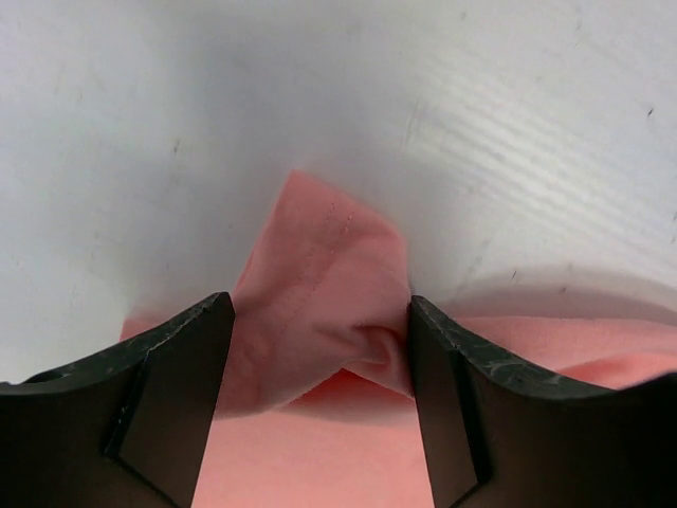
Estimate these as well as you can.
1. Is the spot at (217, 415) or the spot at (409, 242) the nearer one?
the spot at (409, 242)
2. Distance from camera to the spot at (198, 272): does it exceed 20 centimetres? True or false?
false
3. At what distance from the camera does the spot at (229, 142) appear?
13.8 centimetres
